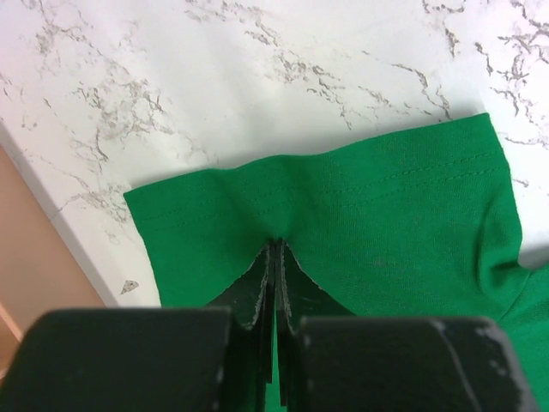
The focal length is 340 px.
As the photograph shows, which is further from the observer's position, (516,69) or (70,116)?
(70,116)

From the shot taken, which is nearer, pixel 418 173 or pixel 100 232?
pixel 418 173

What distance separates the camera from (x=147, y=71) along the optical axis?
5.58 inches

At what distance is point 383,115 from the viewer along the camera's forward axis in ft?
0.43

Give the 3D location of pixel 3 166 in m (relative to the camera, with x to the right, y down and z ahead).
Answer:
(-0.130, -0.019, 0.157)

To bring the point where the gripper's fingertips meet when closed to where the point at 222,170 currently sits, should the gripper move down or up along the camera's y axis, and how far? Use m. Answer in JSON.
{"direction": "up", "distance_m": 0.035}

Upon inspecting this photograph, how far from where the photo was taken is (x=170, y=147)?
0.15 metres

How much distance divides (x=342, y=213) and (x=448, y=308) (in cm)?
6.3

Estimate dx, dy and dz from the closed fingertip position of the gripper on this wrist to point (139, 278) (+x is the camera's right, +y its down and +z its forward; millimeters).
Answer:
(-68, 17, 18)

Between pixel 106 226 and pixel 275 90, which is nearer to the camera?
pixel 275 90

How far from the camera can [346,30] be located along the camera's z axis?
0.13 metres

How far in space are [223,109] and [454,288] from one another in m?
0.12

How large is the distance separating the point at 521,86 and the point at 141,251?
17.5 centimetres

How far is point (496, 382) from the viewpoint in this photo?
3.0 cm

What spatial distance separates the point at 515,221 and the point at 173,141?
145mm

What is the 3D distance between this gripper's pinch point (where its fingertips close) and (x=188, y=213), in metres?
0.04

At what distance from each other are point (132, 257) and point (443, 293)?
0.475 feet

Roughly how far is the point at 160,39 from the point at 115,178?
0.07m

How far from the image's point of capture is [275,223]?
0.15m

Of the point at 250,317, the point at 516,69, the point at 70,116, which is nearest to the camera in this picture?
the point at 250,317

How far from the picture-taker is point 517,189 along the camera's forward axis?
5.18 inches

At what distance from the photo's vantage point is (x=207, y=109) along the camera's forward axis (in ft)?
0.47

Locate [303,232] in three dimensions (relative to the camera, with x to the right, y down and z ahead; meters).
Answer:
(0.010, 0.011, 0.146)

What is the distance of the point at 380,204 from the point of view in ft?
0.45

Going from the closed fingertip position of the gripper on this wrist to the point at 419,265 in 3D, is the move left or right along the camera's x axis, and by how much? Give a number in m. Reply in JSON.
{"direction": "right", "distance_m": 0.061}

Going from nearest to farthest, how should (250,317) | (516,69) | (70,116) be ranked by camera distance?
(250,317) < (516,69) < (70,116)

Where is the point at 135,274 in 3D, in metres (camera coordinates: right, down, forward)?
(-0.072, 0.033, 0.167)
